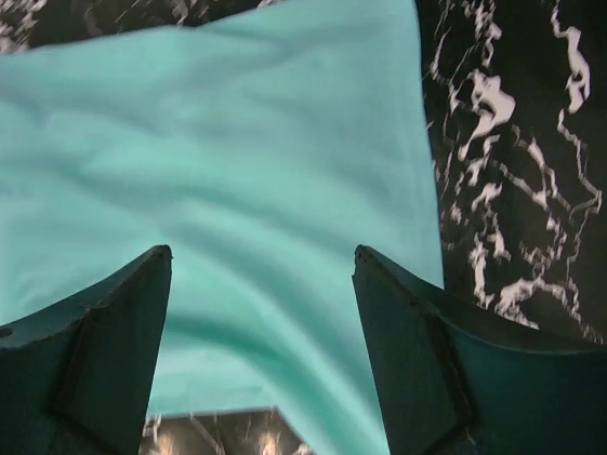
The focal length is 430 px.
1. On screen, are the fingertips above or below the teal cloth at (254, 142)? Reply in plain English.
The fingertips appear below the teal cloth at (254, 142) in the picture.
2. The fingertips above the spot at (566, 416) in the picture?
Yes.
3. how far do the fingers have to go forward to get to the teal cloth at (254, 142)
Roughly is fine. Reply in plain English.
The remaining forward travel before the fingers are even with the teal cloth is 16 centimeters.
